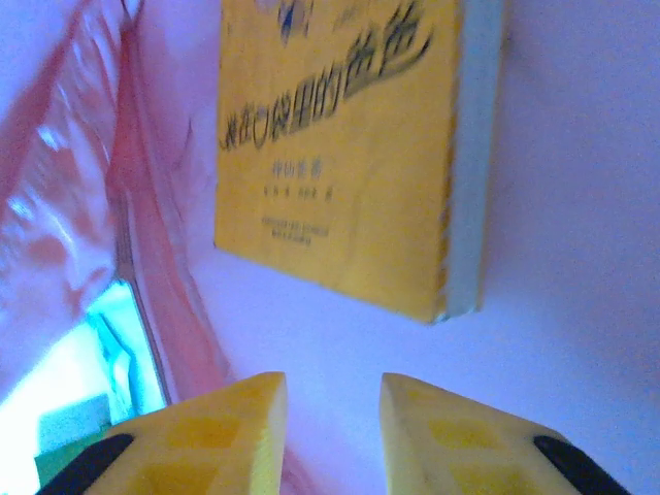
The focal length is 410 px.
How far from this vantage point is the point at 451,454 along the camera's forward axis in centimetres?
6.0

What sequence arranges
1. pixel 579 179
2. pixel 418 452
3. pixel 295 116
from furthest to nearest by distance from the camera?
pixel 295 116
pixel 579 179
pixel 418 452

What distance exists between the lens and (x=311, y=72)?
0.434 ft

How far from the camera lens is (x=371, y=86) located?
112mm

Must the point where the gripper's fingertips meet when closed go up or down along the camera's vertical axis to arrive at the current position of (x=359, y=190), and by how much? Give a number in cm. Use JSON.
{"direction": "up", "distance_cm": 5.0}

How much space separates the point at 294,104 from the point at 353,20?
0.035 meters

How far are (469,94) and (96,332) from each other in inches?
23.30

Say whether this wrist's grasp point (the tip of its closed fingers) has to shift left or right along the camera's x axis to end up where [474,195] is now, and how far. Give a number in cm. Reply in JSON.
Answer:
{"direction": "right", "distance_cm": 3.7}

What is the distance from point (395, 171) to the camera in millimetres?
108

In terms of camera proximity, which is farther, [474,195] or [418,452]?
[474,195]

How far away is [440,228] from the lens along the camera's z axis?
9.9 centimetres

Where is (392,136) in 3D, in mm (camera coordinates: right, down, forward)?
(18, -29, 108)

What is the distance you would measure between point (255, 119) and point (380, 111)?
2.76 inches

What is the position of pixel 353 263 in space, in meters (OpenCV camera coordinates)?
(0.008, 0.005, 0.123)

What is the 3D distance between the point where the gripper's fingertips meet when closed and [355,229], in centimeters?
4.8

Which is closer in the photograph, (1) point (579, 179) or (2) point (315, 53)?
(1) point (579, 179)

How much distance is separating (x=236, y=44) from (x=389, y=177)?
0.358ft

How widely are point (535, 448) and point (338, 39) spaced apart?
11.4 cm

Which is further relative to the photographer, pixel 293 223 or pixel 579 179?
pixel 293 223

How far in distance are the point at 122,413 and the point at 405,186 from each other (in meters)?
0.583

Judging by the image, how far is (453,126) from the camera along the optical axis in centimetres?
9.6

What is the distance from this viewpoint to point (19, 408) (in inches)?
22.87

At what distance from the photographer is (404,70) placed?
0.103 m

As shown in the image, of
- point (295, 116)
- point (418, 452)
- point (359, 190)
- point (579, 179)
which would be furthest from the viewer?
point (295, 116)

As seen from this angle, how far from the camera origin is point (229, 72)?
0.591 ft

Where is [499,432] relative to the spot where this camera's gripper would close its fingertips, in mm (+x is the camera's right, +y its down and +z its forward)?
(27, -3, -28)

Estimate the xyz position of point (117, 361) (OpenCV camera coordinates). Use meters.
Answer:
(-0.252, 0.139, 0.483)
